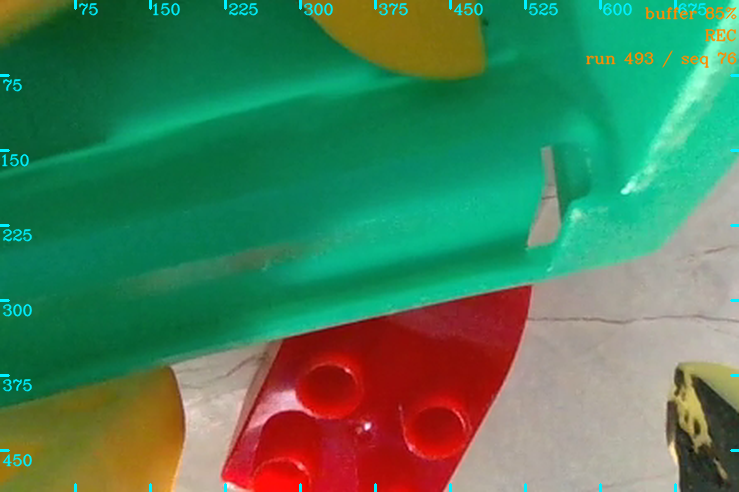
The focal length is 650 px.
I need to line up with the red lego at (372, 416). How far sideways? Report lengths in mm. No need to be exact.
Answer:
left by 7 millimetres
